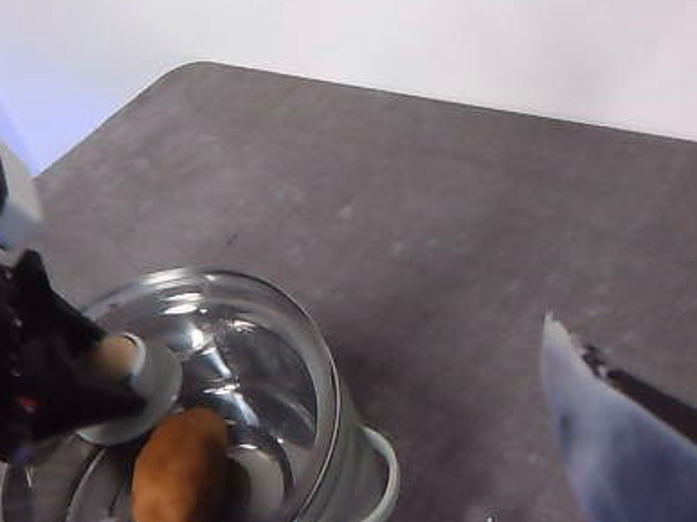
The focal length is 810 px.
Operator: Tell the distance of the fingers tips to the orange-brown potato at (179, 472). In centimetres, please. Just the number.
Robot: 40.0
